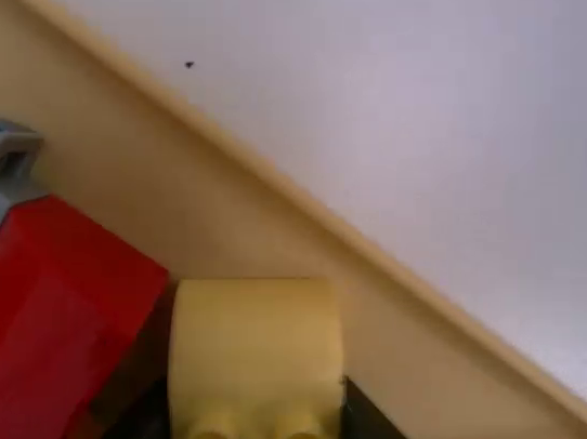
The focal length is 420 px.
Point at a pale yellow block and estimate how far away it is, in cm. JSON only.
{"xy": [256, 388], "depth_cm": 7.5}
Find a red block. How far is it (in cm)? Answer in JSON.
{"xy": [56, 302], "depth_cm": 6.4}
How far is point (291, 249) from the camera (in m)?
0.09
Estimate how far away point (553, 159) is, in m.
0.09
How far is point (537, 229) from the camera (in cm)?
9.1
